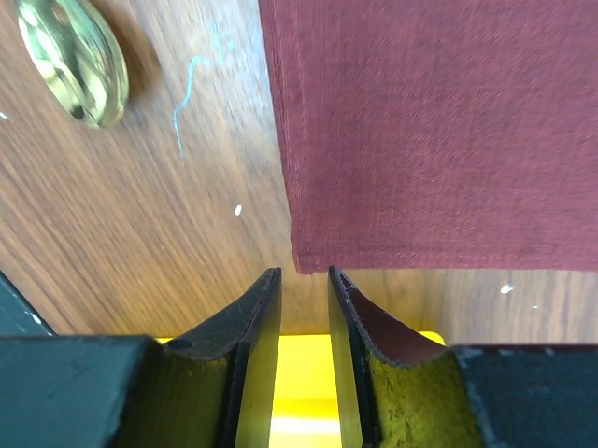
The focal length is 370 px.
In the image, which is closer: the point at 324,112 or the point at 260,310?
the point at 260,310

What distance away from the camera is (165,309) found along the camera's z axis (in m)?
0.22

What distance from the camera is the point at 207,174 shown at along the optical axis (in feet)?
0.55

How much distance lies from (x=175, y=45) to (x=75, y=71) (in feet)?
0.12

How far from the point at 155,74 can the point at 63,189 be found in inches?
3.25

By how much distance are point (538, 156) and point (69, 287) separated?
0.848 ft

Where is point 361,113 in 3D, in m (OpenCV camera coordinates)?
(0.021, -0.045, 0.143)

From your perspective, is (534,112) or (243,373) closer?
(243,373)

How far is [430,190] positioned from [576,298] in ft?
0.34

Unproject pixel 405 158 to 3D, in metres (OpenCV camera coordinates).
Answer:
(0.041, -0.030, 0.152)

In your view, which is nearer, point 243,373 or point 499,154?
point 243,373

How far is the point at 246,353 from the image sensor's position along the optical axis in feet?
0.23

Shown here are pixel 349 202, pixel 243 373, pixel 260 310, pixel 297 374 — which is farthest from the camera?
pixel 297 374

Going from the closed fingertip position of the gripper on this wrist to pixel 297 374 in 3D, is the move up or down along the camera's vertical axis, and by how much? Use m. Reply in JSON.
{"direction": "down", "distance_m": 0.056}

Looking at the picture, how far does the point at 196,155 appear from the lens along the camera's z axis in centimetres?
16.3

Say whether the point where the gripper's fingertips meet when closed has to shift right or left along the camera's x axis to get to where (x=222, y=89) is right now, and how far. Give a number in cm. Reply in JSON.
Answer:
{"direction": "left", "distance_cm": 3.2}

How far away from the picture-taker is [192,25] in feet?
0.44

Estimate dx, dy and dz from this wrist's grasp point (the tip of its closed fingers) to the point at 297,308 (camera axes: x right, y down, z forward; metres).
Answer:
(-0.004, 0.027, 0.061)

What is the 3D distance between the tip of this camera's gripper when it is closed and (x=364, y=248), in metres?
0.04

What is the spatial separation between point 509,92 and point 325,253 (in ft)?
0.34

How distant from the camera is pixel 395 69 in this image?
5.22 inches

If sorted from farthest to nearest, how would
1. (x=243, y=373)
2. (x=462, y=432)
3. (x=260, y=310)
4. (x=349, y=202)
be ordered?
(x=349, y=202)
(x=260, y=310)
(x=243, y=373)
(x=462, y=432)

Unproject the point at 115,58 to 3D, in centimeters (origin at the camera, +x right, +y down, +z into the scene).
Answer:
(-6.7, -6.0, 12.7)

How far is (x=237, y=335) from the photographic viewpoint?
3.13 inches

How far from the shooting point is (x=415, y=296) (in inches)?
7.70

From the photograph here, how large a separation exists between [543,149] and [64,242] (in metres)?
0.24

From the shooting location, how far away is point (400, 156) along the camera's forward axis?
15.1 centimetres
